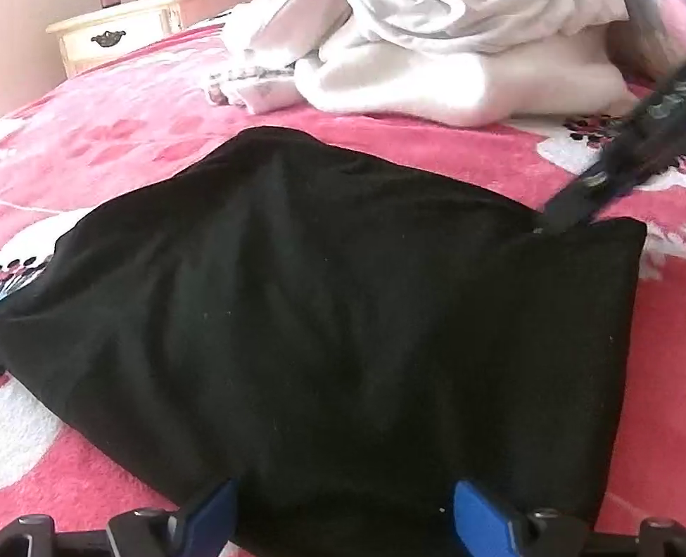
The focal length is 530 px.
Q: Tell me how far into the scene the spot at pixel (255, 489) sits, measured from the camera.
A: 16 centimeters
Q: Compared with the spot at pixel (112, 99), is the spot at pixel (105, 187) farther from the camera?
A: no
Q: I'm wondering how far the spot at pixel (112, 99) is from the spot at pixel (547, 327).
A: 62 centimeters
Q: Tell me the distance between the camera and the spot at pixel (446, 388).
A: 18 centimeters
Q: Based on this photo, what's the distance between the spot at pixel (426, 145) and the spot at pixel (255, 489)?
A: 30 centimeters
